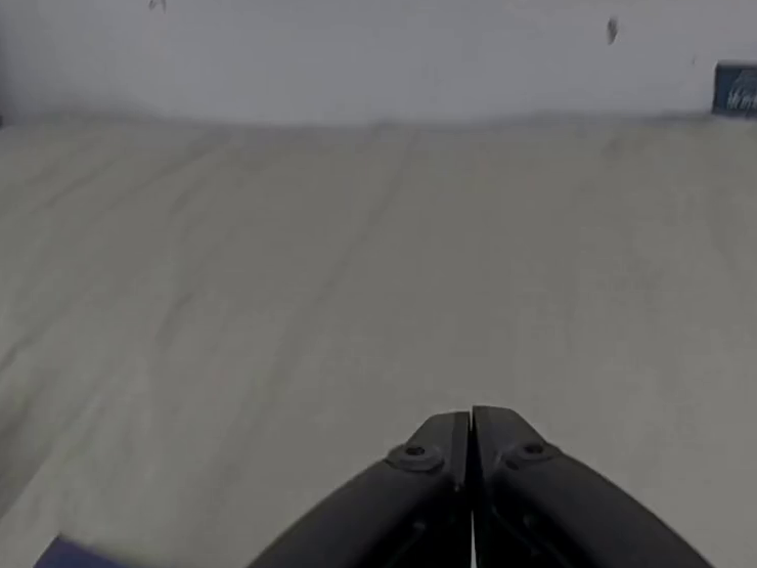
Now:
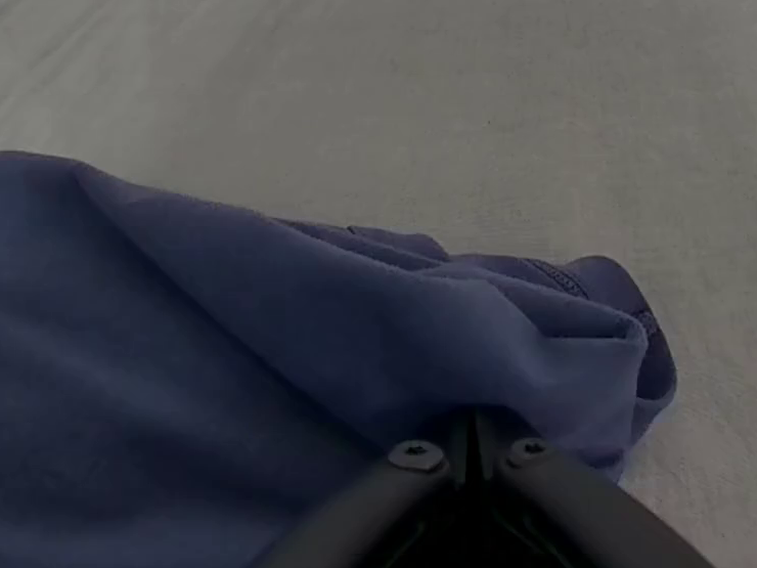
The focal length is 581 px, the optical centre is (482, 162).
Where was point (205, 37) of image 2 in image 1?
[197, 436]
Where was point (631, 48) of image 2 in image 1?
hidden
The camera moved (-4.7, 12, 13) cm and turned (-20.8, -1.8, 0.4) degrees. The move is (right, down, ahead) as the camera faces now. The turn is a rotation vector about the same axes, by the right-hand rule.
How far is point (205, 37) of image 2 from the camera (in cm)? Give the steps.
Same point in image 1: (197, 436)
Lens distortion: too large to triangulate
Depth by eye: about 27.0 cm
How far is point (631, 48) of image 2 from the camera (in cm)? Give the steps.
Same point in image 1: hidden, so can't triangulate
Depth by eye: about 25.1 cm
